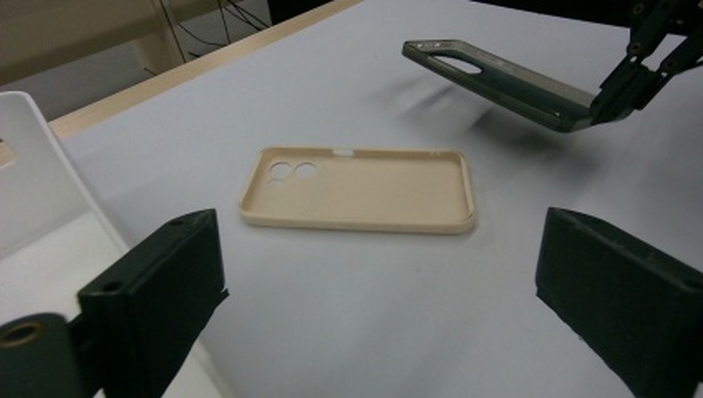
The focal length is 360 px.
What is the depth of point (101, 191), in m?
0.297
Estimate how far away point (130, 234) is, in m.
0.261
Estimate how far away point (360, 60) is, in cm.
43.6
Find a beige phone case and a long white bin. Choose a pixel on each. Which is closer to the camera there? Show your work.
Beige phone case: at (360, 189), depth ≈ 27.9 cm
Long white bin: at (24, 181), depth ≈ 24.1 cm
Comparison: 24.1 < 27.9
Closer to the camera: long white bin
